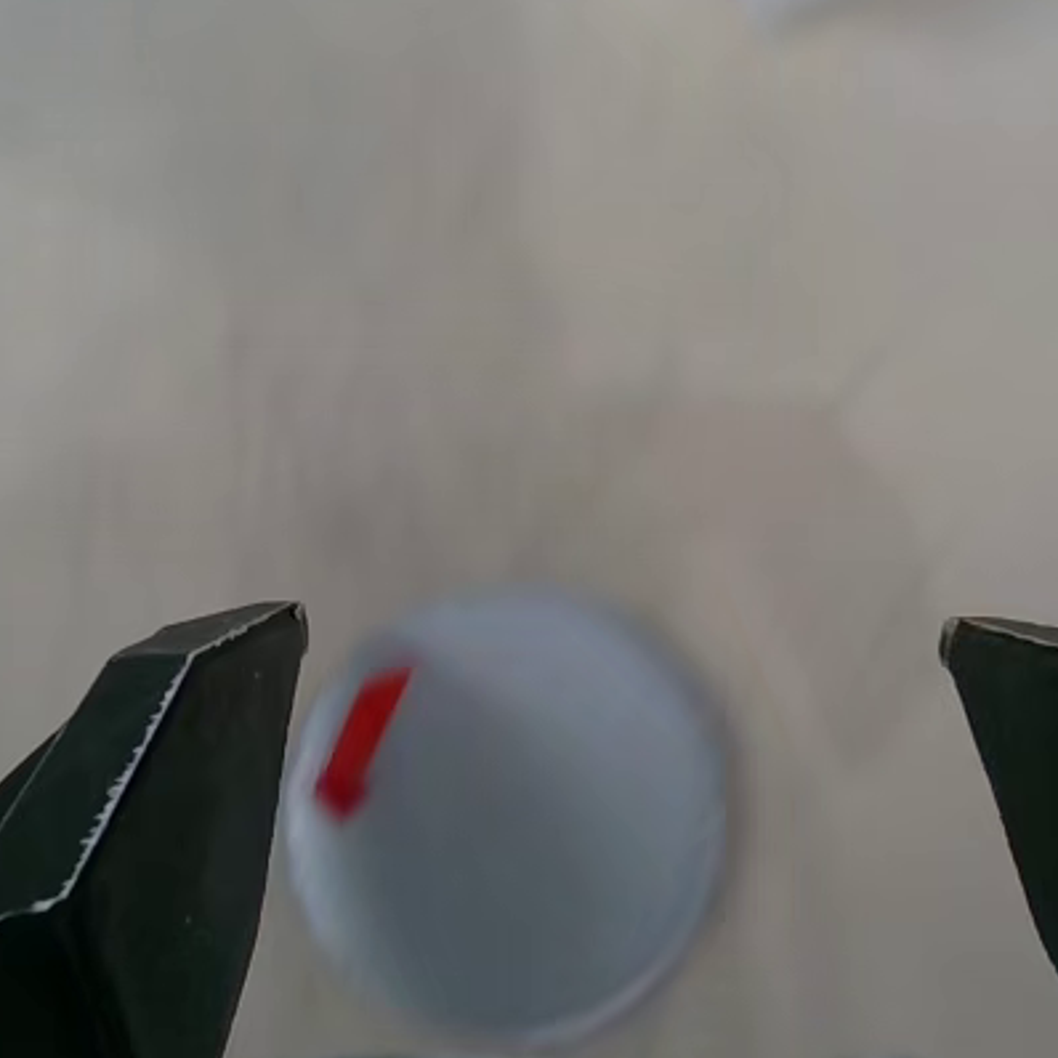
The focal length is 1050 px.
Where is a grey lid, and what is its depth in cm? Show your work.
Position in the image: (506, 820)
Edges: (437, 1021), (583, 602)
Size in the image = √((583 - 437)² + (1021 - 602)²) = 444 px
Real size ≈ 5.2 cm
Depth = focal length · real size / size in the image = 1050 · 5.2 / 444 = 12.3 cm
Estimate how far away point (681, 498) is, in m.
0.139
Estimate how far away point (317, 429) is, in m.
0.145
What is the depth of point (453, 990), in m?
0.115
